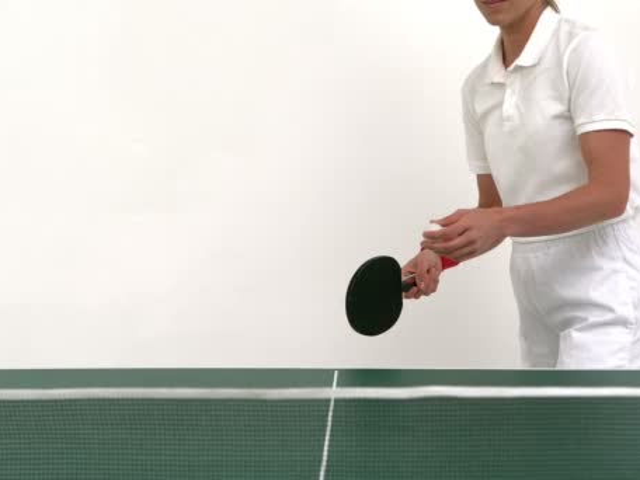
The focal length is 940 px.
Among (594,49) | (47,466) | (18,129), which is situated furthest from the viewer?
(18,129)

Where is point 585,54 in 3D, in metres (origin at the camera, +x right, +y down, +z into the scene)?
(0.53, -0.37, 1.88)

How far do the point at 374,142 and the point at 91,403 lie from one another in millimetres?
1695

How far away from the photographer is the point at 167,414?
1.56 m

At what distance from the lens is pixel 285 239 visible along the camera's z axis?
3.11m

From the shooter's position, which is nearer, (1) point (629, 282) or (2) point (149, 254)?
(1) point (629, 282)

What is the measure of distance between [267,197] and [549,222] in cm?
141

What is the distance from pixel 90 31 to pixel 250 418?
1.84 meters

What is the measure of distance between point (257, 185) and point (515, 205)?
1246 mm

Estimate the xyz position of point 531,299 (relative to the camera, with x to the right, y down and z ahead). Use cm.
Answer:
(47, 13, 208)

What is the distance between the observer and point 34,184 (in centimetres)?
302

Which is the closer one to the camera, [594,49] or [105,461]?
[105,461]

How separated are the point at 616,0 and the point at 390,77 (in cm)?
79

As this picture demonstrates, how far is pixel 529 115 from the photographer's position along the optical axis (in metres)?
1.99

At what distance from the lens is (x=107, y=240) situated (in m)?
3.08

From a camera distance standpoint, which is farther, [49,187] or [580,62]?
[49,187]

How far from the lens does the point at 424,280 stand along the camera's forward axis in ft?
6.50

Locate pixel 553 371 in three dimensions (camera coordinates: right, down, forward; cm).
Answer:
(44, 24, 175)

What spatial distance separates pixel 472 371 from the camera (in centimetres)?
176

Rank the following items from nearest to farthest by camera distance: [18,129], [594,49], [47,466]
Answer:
1. [47,466]
2. [594,49]
3. [18,129]

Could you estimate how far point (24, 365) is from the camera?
3101 millimetres

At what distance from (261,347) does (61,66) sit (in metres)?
1.12

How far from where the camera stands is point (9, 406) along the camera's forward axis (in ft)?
5.27
